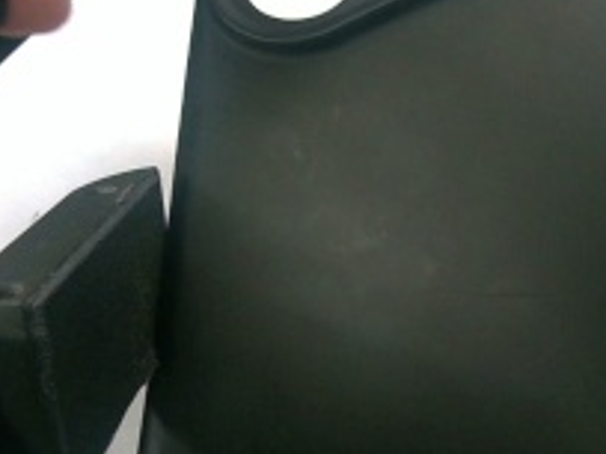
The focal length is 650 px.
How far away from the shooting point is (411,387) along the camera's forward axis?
8.0cm

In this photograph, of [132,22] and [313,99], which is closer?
[313,99]

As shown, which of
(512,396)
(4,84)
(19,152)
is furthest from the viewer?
(4,84)

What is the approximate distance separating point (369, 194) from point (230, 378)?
0.031m

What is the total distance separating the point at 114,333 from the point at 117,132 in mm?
246

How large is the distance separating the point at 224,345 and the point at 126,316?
0.51 inches

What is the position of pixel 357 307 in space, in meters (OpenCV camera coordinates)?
(0.007, 0.010, 0.084)

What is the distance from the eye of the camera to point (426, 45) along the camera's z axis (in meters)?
0.095

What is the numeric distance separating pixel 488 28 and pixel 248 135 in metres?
0.039

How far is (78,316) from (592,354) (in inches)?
2.37

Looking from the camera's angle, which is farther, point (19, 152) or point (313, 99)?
point (19, 152)

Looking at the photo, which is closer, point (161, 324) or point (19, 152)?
point (161, 324)

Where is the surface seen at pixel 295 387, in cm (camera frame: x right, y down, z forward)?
(-0.1, 2.0, 8.3)

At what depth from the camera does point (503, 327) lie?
7.9 centimetres

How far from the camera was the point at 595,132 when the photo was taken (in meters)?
0.087

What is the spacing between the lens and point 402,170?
9.0cm

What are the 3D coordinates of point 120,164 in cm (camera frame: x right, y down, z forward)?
(-8.0, -2.8, 29.6)

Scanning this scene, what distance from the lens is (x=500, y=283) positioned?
0.267ft

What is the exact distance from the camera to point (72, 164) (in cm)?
31.3

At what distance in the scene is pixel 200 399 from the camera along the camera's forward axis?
87 millimetres

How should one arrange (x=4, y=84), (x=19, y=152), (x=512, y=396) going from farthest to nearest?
(x=4, y=84)
(x=19, y=152)
(x=512, y=396)

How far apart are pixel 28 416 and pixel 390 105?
6.0 cm

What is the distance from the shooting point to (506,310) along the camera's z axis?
8.0 cm
